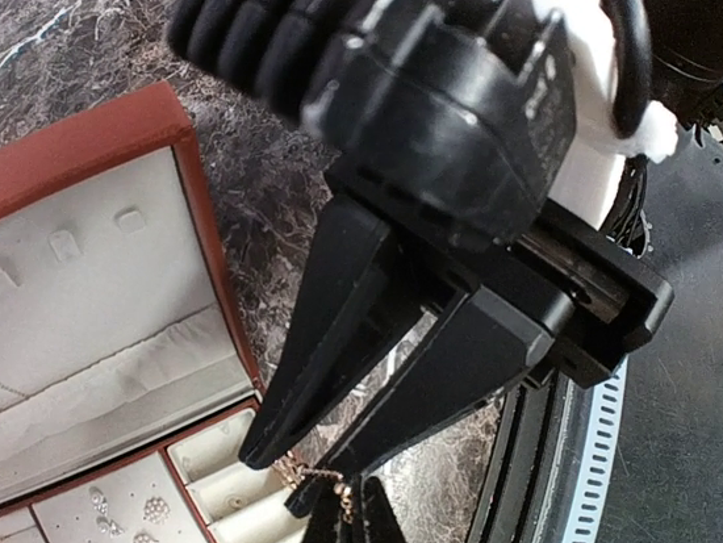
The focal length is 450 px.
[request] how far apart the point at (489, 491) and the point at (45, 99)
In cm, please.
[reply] 51.4
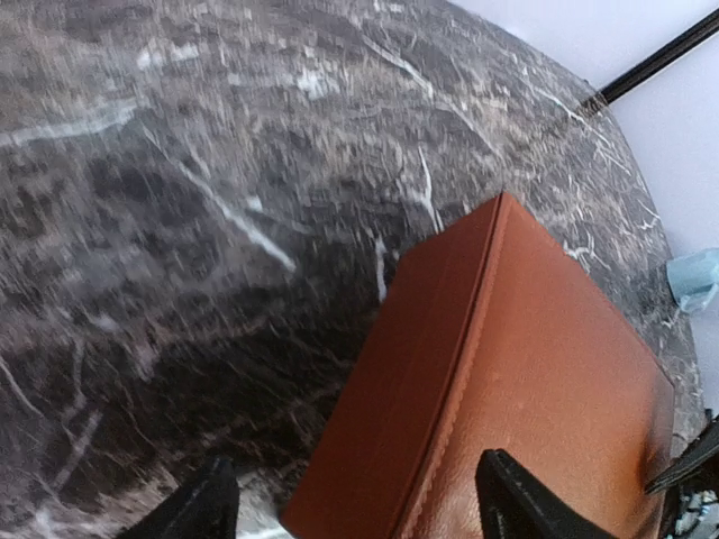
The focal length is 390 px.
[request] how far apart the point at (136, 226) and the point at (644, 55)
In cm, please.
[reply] 94.8
